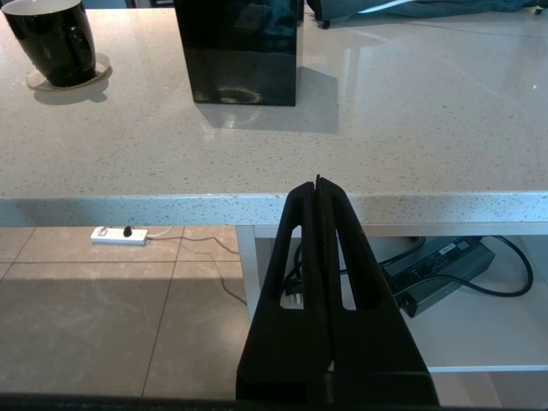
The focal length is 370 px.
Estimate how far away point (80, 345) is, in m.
1.002
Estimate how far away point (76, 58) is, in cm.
48.0
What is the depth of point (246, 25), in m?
0.390
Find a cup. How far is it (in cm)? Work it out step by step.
Pixel: (56, 40)
Edges: (25, 52), (89, 25)
Size in the image = sqrt((89 - 25)**2 + (52 - 25)**2) = 69 px
Actual size ~ 8.6 cm
Depth = focal length * actual size / size in the image = 370 * 8.6 / 69 = 46.1 cm
